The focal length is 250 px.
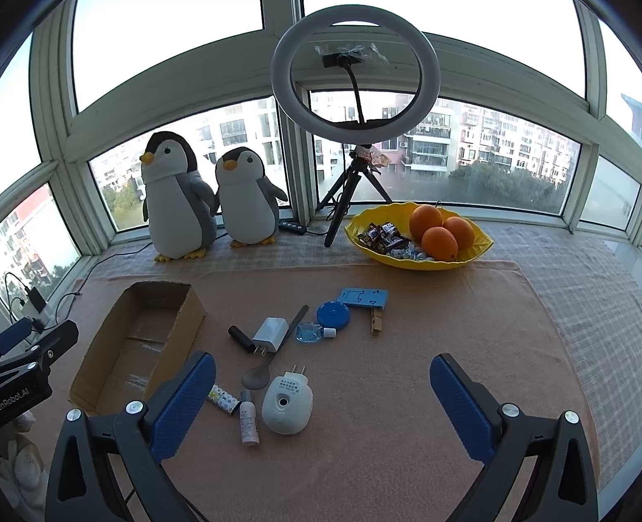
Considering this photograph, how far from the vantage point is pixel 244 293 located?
44.1cm

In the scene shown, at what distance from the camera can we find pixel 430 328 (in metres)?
0.35

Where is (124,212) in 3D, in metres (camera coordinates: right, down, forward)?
(-0.637, -0.174, 0.641)

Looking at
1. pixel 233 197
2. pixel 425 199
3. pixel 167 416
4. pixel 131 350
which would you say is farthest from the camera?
pixel 425 199

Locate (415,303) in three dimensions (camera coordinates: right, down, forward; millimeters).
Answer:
(155, 68, 394)

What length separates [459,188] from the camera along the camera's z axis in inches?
23.18

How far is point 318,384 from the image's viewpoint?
0.30m

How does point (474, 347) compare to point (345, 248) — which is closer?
point (474, 347)

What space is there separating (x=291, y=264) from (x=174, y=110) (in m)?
0.45

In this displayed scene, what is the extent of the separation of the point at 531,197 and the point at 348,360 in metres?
0.75

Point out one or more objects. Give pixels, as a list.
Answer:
- bowl (418,244)

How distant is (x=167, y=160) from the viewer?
436 mm

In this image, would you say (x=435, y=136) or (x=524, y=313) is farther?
(x=435, y=136)

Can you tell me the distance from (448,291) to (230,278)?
0.41 meters

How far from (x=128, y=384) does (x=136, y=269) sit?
1.152 ft

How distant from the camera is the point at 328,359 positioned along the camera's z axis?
329 millimetres

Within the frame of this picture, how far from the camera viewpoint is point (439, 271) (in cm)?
44.9

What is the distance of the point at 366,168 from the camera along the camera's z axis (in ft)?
1.56
